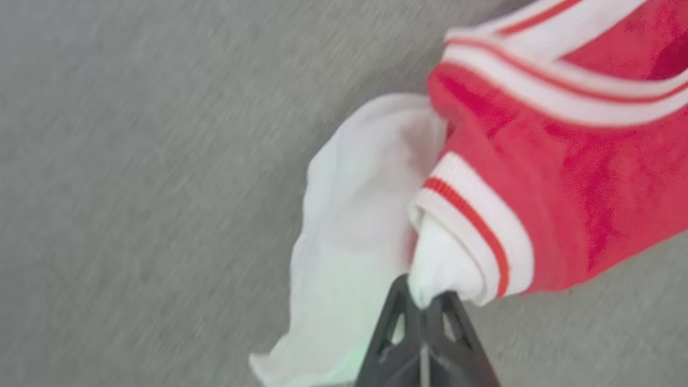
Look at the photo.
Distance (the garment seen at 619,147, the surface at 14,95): 27.7 centimetres.
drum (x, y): No drum visible.
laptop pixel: Laptop not found.
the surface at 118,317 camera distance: 21.9 centimetres.
